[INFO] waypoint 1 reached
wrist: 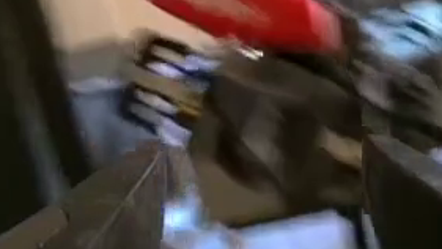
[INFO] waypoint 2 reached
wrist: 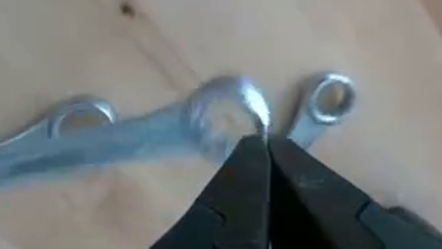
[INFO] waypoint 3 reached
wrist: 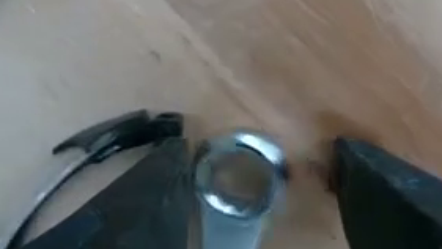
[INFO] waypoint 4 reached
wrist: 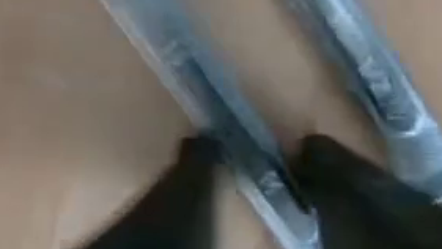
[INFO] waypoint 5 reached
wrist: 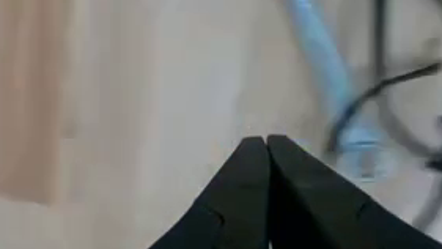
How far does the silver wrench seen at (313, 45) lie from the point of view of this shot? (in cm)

~24.0cm

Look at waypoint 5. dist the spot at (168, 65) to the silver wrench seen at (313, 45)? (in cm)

~7.1cm

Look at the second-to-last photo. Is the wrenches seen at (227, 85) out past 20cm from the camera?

no

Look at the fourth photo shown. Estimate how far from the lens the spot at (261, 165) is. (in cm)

~11.1cm

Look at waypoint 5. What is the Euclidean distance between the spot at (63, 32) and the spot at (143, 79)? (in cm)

~4.6cm

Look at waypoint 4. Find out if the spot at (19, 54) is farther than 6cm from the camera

yes

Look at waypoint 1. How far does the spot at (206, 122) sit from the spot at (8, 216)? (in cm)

~260.7cm

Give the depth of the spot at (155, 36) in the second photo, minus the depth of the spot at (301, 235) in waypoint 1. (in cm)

-236.1cm

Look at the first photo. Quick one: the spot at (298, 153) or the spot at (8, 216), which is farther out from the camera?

the spot at (8, 216)

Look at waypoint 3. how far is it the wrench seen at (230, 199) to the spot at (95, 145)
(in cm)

~3.1cm

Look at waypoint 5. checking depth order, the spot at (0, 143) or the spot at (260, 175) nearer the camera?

the spot at (260, 175)

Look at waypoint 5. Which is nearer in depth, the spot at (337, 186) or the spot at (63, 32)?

the spot at (337, 186)

